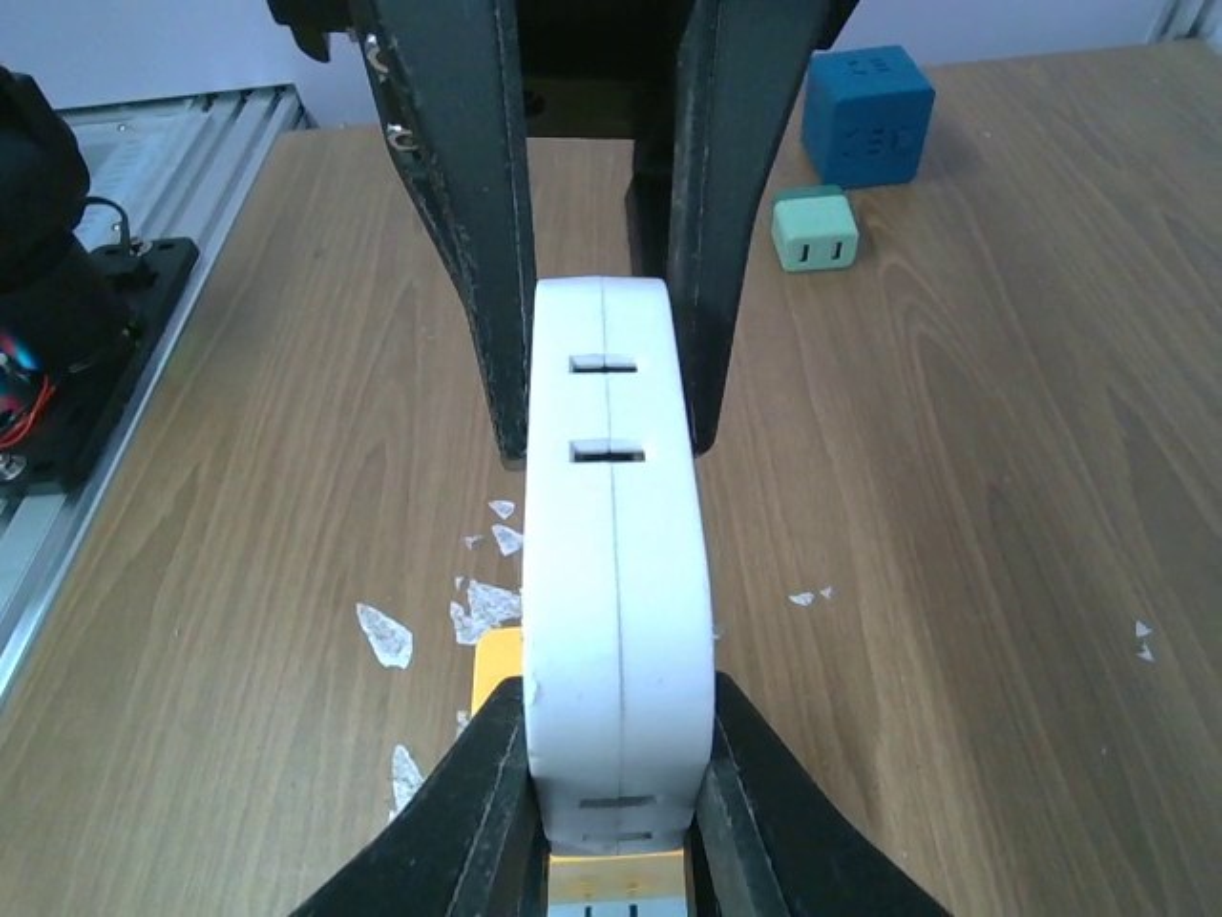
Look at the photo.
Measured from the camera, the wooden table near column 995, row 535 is 31 cm away.
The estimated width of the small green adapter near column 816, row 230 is 5 cm.
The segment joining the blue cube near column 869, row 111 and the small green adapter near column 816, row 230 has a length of 9 cm.
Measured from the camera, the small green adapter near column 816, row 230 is 40 cm away.
